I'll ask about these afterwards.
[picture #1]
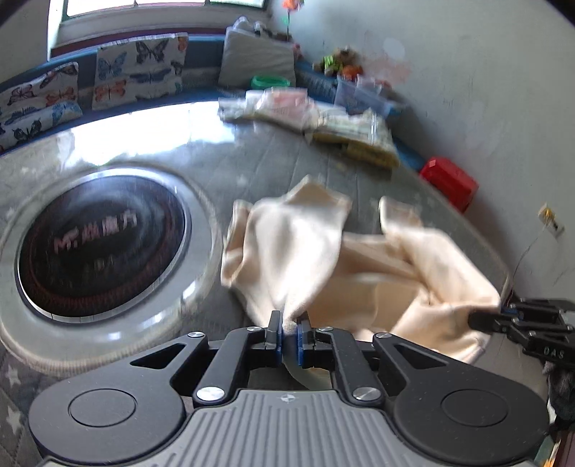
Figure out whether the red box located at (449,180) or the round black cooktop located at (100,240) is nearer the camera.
round black cooktop

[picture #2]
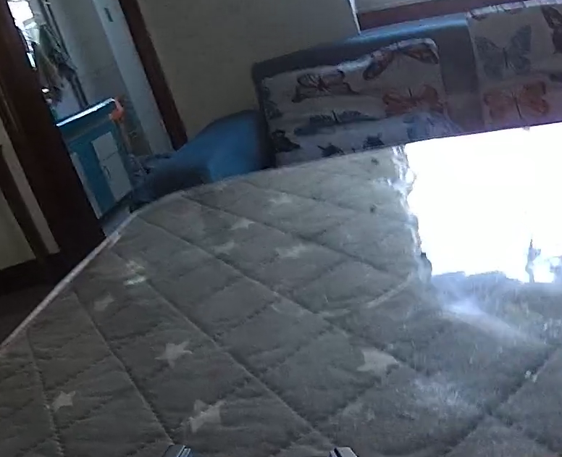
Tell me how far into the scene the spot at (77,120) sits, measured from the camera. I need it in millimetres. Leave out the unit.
3063

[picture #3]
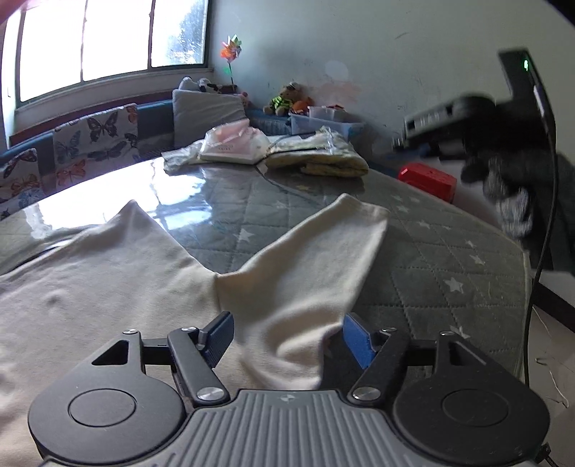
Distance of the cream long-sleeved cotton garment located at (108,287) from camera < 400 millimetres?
Yes.

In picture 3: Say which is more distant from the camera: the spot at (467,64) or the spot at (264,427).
spot at (467,64)

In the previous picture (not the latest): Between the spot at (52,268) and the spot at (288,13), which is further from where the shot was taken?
spot at (52,268)

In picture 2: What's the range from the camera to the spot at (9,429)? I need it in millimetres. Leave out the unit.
285

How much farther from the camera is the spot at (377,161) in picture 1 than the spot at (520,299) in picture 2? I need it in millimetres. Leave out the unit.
232

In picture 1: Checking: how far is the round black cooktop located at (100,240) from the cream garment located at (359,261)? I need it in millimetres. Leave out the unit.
284

